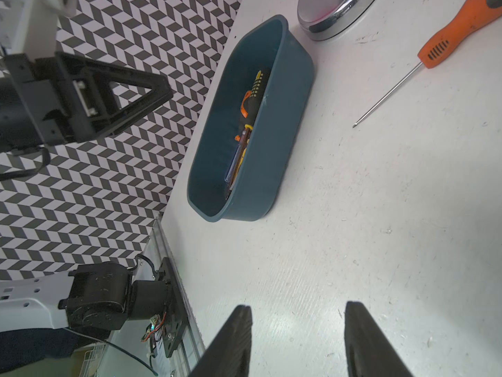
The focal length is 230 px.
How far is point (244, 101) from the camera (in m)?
0.337
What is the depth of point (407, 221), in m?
0.167
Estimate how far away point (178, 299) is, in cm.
38.2
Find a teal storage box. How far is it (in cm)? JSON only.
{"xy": [269, 49], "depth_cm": 33.0}
